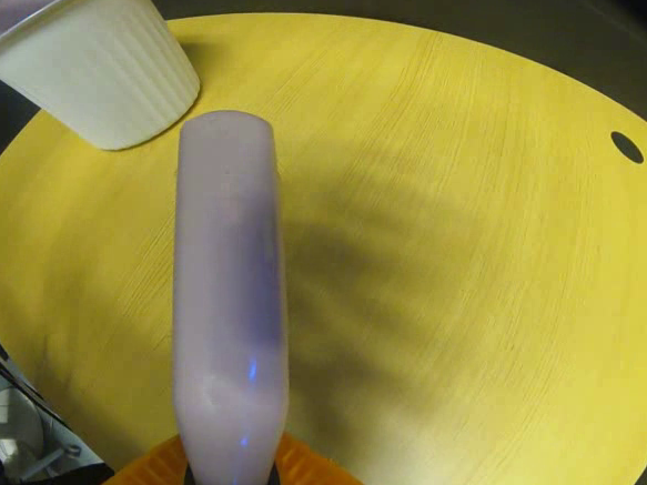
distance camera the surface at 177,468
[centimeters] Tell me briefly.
I'd estimate 8.4 cm.
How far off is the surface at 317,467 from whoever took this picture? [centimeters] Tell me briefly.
Roughly 9.6 cm.
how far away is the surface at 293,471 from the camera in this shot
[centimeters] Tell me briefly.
Somewhere near 9.3 cm.
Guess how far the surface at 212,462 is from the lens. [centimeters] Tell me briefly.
I'd say 7.6 cm.
